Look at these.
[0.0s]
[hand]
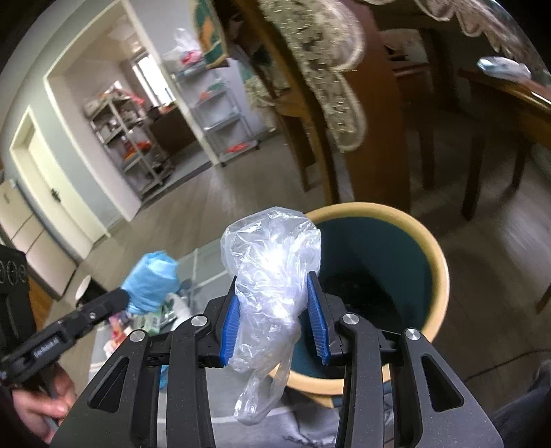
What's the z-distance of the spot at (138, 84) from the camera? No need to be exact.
The camera is 253 cm from the spot at (138, 84).
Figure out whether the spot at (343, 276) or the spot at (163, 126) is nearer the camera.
Looks like the spot at (343, 276).
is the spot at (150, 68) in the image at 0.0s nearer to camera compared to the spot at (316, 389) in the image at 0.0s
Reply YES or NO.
NO.
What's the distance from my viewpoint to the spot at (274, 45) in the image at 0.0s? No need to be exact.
Depth: 29 cm.
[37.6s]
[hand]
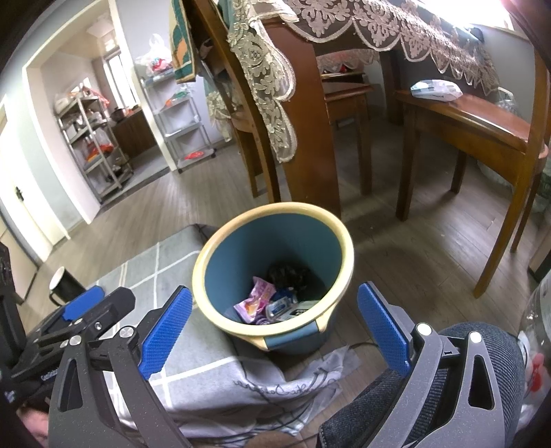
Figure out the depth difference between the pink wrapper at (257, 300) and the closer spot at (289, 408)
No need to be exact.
Approximately 15 cm.
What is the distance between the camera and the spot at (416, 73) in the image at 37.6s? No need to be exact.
The camera is 88 cm from the spot at (416, 73) in the image at 37.6s.
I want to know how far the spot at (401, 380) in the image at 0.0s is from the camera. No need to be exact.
Somewhere near 5 cm.
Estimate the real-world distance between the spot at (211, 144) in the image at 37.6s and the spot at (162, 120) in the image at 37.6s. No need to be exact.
Somewhere around 48 cm.
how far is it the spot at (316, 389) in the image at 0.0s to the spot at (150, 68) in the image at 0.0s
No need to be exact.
The distance is about 461 cm.
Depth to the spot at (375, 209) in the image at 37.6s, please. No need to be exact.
Approximately 71 cm.
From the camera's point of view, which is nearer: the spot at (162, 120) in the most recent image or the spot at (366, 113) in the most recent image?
Closer: the spot at (366, 113) in the most recent image
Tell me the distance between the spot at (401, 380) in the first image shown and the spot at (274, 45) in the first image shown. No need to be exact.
roughly 46 cm
